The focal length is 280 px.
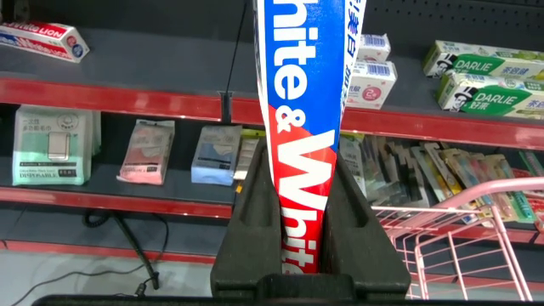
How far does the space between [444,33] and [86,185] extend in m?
0.92

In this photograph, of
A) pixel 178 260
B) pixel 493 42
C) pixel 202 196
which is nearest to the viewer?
pixel 493 42

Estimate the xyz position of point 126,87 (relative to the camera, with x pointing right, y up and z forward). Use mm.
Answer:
(-209, 95, 397)

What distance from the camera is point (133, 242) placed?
101.5cm

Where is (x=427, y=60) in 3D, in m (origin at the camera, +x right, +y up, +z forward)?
(0.267, 0.160, 0.471)

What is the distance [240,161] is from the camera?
770mm

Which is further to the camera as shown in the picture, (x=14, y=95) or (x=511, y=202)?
(x=511, y=202)

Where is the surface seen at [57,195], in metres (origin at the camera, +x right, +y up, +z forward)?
(-0.562, -0.109, 0.722)

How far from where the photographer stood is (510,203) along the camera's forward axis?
767 millimetres

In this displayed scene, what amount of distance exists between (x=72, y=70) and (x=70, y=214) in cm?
90.8

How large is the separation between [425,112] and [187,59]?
0.38 meters

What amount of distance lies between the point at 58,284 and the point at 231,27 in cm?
119.5

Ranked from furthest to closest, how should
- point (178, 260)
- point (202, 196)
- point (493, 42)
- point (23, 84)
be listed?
1. point (178, 260)
2. point (202, 196)
3. point (493, 42)
4. point (23, 84)

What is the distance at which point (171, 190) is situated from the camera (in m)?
0.75

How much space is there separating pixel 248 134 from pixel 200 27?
0.38 m

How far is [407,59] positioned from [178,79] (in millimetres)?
394

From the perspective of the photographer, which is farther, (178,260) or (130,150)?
(178,260)

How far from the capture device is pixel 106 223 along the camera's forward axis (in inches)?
42.01

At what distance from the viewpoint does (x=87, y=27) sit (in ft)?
1.57

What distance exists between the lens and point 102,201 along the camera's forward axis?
74.2 cm

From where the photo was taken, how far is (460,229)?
724mm

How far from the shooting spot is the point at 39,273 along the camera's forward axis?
108.7 centimetres

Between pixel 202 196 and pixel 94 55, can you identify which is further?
pixel 202 196
